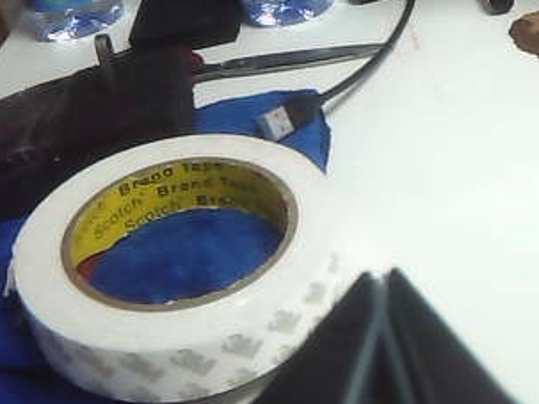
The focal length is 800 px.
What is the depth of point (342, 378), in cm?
7.7
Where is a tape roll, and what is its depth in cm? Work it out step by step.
Pixel: (198, 347)
Opposite edges: (20, 296), (332, 244)
Apparent size = sqrt((332 - 20)^2 + (296 - 244)^2) = 316 px
Actual size ≈ 11.0 cm
Depth = focal length * actual size / apparent size = 800 * 11.0 / 316 = 27.8 cm
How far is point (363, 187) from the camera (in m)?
0.39
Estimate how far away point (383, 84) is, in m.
0.46
